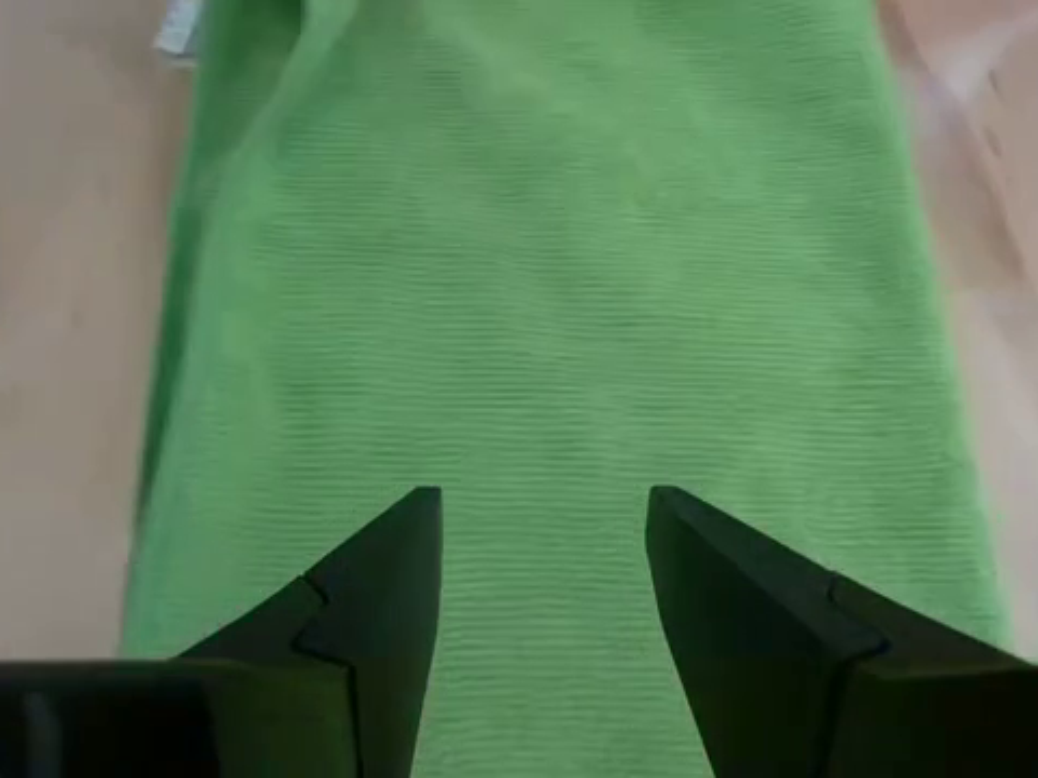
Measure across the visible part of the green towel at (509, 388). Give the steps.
Real size ≈ 20.3 cm
Edge pixels: (156, 388), (952, 388)
Size in the image = 952 - 156 = 796 px
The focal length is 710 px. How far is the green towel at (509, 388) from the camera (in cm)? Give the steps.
Depth = focal length × real size / size in the image = 710 × 20.3 / 796 = 18.1 cm
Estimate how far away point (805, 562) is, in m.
0.079
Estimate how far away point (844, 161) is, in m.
0.208
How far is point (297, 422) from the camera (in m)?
0.167
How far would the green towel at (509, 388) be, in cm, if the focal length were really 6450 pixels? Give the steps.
Depth = focal length × real size / size in the image = 6450 × 20.3 / 796 = 164.5 cm
